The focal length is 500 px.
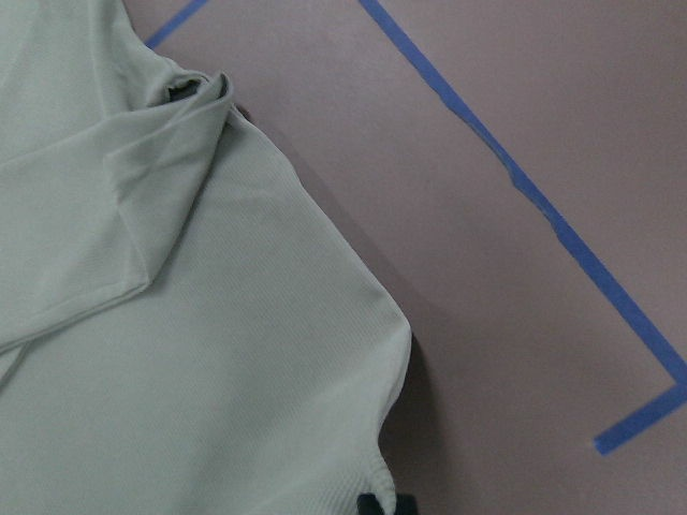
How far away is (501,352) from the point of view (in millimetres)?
285

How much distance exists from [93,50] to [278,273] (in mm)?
241

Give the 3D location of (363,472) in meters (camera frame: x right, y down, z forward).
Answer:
(0.006, 0.076, 0.174)

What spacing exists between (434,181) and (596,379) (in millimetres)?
145

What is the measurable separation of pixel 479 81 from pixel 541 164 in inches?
2.64

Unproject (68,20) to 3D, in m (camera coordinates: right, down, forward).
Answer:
(-0.227, -0.193, 0.405)

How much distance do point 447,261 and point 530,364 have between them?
7.5cm

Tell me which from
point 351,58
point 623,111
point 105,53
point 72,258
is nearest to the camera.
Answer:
point 623,111

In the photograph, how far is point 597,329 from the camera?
0.275 meters

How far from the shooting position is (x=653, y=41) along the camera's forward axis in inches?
11.45

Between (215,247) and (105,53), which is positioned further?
(105,53)

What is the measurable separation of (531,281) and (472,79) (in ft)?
0.433

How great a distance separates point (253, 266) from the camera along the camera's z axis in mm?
330

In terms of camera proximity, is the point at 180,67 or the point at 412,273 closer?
the point at 412,273

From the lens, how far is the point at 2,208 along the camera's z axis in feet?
1.266

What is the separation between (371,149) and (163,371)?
20.2 centimetres

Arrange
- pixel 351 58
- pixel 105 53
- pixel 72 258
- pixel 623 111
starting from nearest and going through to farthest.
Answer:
pixel 623 111, pixel 351 58, pixel 72 258, pixel 105 53

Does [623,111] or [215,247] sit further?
[215,247]

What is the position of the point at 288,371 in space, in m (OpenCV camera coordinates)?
(-0.036, 0.073, 0.312)

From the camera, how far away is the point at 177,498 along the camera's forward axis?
31.6 centimetres

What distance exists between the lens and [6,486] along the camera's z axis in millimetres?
348

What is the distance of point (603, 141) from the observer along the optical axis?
0.289 meters

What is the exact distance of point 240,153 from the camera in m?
0.346
